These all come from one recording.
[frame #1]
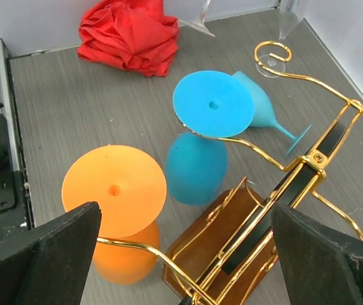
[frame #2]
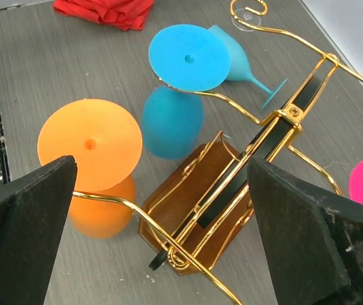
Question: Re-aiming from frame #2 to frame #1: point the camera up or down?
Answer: up

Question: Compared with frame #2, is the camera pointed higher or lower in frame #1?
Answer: higher

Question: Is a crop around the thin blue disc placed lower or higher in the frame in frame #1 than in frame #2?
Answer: lower

